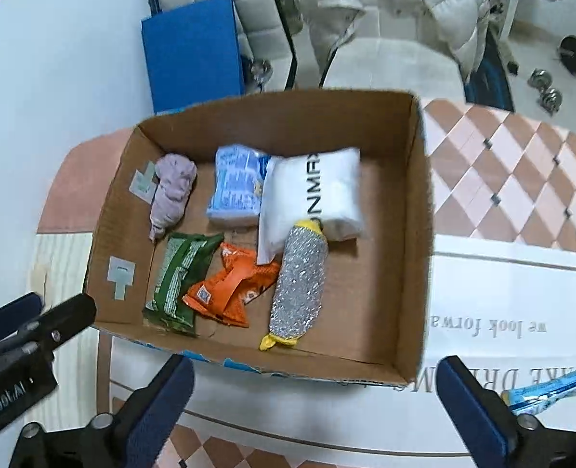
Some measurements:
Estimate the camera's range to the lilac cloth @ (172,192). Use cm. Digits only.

33.9

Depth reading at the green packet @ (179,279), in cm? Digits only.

29.4

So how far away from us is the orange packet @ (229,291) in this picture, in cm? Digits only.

27.6

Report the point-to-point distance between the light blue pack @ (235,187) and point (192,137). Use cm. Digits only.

9.6

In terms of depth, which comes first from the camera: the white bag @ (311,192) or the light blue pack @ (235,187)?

white bag

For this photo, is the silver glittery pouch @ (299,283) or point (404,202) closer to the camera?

silver glittery pouch @ (299,283)

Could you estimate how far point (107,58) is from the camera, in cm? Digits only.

59.5

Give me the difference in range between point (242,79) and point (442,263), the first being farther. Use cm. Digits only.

47.6

